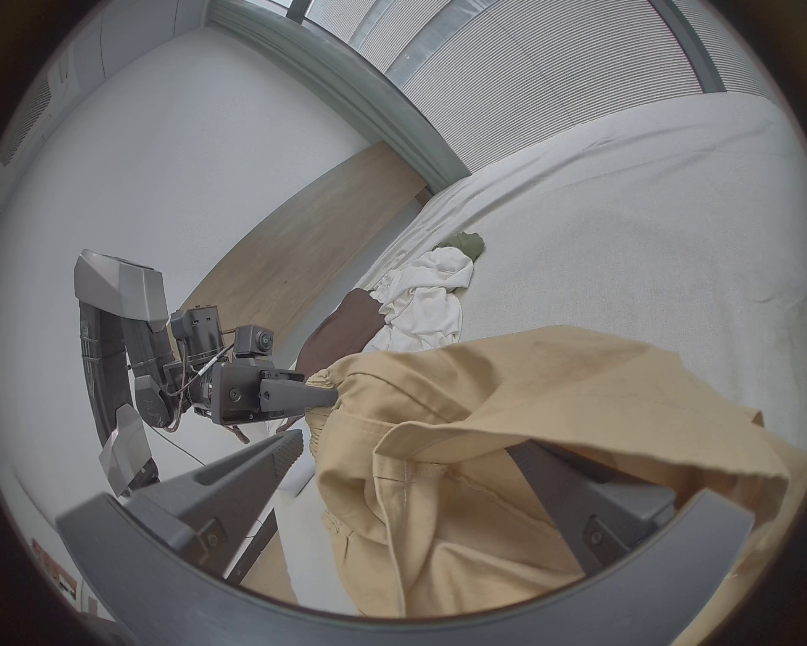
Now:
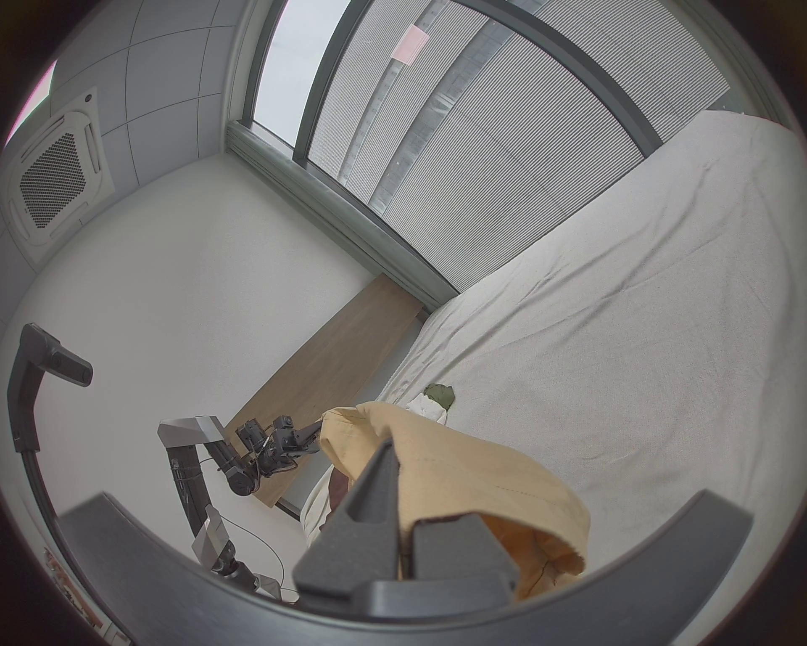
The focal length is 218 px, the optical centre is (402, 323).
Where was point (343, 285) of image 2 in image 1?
[333, 149]
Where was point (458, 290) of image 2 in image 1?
[471, 171]
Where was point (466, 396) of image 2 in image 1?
[506, 242]
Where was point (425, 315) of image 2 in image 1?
[427, 196]
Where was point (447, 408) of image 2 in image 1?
[474, 257]
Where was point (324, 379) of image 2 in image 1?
[300, 251]
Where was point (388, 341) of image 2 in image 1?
[383, 215]
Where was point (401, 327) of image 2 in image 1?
[399, 203]
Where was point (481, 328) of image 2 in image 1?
[515, 184]
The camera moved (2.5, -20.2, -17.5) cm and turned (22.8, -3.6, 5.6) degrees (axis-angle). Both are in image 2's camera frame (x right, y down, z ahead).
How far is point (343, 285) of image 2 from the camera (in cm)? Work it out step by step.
Match in image 1: (333, 149)
Lens distortion: too large to triangulate
Estimated depth ≈ 145.3 cm
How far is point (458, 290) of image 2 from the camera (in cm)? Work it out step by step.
Match in image 1: (471, 171)
Lens distortion: too large to triangulate
Estimated depth ≈ 144.8 cm
